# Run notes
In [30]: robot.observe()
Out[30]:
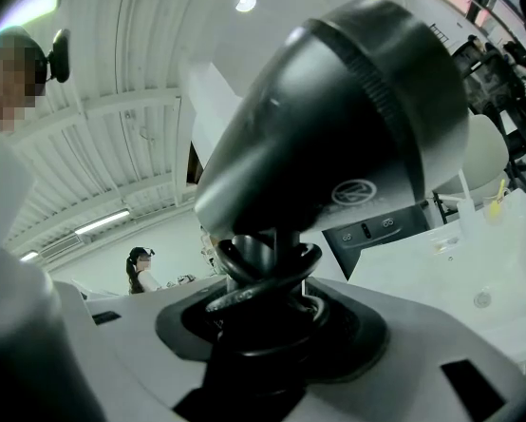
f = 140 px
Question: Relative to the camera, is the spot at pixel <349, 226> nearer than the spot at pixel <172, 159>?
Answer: yep

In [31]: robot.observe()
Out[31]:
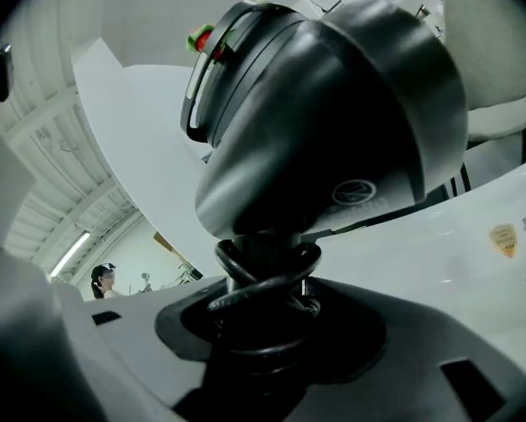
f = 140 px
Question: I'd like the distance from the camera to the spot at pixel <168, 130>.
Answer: 0.43 m

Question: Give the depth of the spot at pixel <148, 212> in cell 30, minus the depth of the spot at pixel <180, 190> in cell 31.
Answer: 3.08 m

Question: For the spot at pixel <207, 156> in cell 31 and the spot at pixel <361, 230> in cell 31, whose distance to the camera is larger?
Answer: the spot at pixel <207, 156> in cell 31

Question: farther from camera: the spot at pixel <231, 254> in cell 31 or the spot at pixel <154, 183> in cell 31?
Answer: the spot at pixel <154, 183> in cell 31

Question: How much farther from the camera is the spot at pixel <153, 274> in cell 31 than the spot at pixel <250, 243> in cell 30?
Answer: 2.85 m

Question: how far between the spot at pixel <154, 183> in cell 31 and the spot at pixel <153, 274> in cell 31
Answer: 3.86 m

